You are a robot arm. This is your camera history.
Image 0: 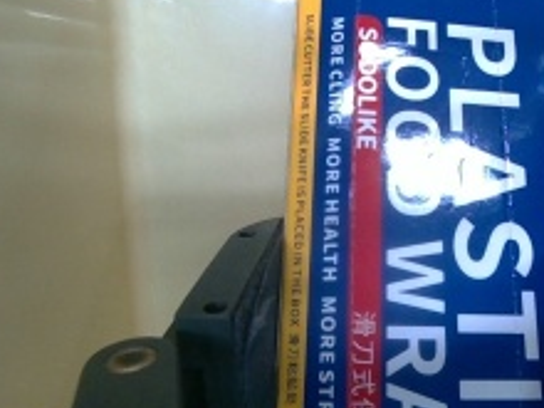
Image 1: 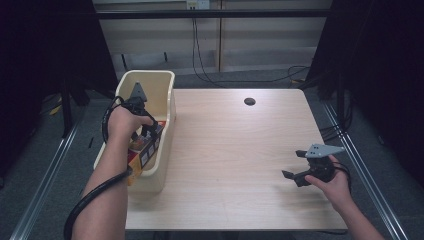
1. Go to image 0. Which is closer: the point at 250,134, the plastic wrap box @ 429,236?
The plastic wrap box @ 429,236
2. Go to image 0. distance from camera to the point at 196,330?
7.2 centimeters
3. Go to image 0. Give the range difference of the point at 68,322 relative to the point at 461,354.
10.5 centimeters
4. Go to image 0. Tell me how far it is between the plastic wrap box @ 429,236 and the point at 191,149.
15.5 centimeters
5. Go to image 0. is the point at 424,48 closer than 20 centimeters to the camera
Yes
